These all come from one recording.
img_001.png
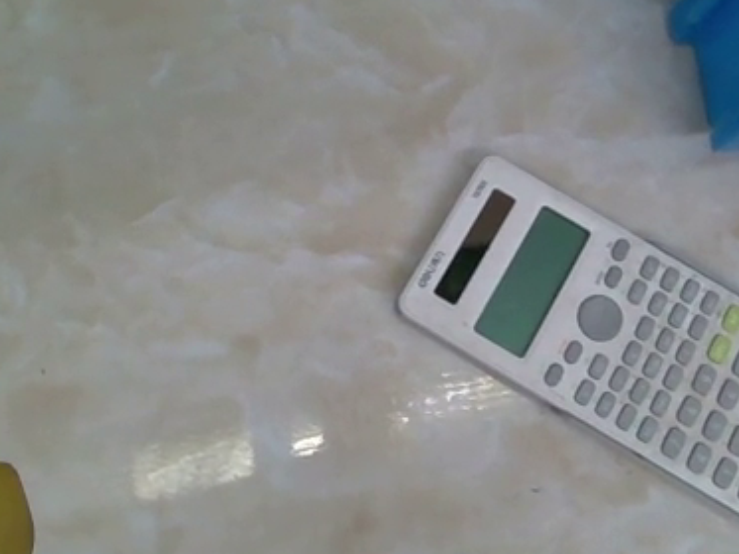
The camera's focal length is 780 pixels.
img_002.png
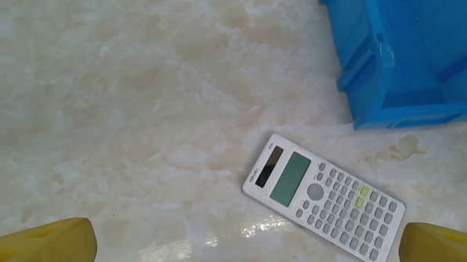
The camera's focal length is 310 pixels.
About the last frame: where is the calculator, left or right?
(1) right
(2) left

1

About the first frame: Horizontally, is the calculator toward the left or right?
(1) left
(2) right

2

